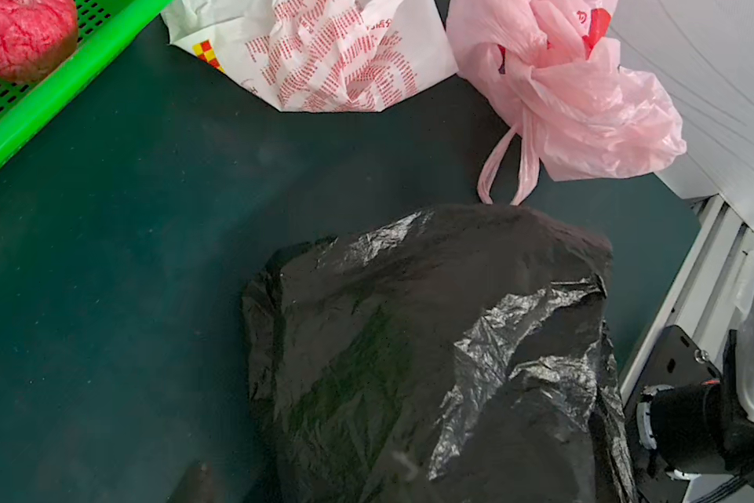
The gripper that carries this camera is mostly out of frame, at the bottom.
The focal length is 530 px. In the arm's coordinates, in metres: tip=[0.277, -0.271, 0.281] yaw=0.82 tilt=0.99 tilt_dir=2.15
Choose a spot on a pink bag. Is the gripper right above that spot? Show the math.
Pink bag: at (562, 63)
Where the gripper would land: (159, 491)
Error right in the image ≈ 0.246 m
Error up in the image ≈ 0.261 m
Image right, in the arm's axes = (cos(yaw), sin(yaw)) = (cos(0.82), sin(0.82)) = (0.682, 0.731)
Image up, in the arm's axes = (-sin(yaw), cos(yaw)) = (-0.731, 0.682)
Move = error right × image right + error up × image up = 0.246 × (0.682, 0.731) + 0.261 × (-0.731, 0.682) = (-0.023, 0.358) m
New position = tip + move = (0.277, -0.271) + (-0.023, 0.358) = (0.254, 0.087) m
Distance to move = √((-0.023)² + 0.358²) = 0.359 m
Lined up (within 0.02 m)? 0.359 ≥ 0.02, so no
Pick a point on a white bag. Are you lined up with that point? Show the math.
White bag: at (311, 8)
Where the gripper would land: (159, 491)
Error right in the image ≈ 0.068 m
Error up in the image ≈ 0.304 m
Image right, in the arm's axes = (cos(yaw), sin(yaw)) = (cos(0.82), sin(0.82)) = (0.682, 0.731)
Image up, in the arm's axes = (-sin(yaw), cos(yaw)) = (-0.731, 0.682)
Move = error right × image right + error up × image up = 0.068 × (0.682, 0.731) + 0.304 × (-0.731, 0.682) = (-0.176, 0.257) m
New position = tip + move = (0.277, -0.271) + (-0.176, 0.257) = (0.101, -0.014) m
Distance to move = √((-0.176)² + 0.257²) = 0.311 m
Lined up (within 0.02 m)? 0.311 ≥ 0.02, so no
